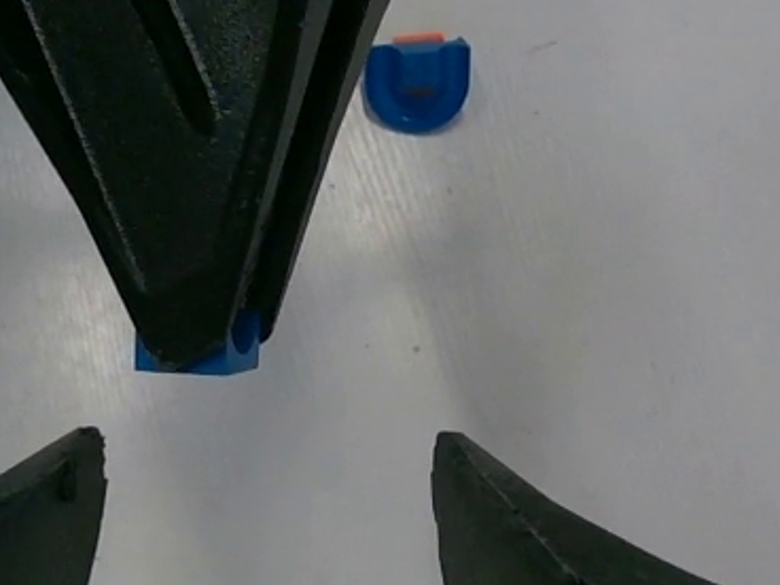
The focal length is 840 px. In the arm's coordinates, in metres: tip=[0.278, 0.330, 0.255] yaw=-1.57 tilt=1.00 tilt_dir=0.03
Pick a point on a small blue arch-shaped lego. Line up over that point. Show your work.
Small blue arch-shaped lego: at (416, 79)
Spot straight below the gripper: (312, 450)
Gap right in the image ≈ 0.049 m
Gap up in the image ≈ 0.169 m
Image right, in the arm's axes = (cos(yaw), sin(yaw)) = (cos(-1.57), sin(-1.57)) = (0.001, -1.000)
Image up, in the arm's axes = (-sin(yaw), cos(yaw)) = (1.000, 0.001)
Move = gap right × image right + gap up × image up = 0.049 × (0.001, -1.000) + 0.169 × (1.000, 0.001) = (0.169, -0.049) m
New position = tip + move = (0.278, 0.330) + (0.169, -0.049) = (0.447, 0.281) m
Distance to move = √(0.169² + (-0.049)²) = 0.176 m
Already lined up (within 0.02 m)? 0.176 ≥ 0.02, so no
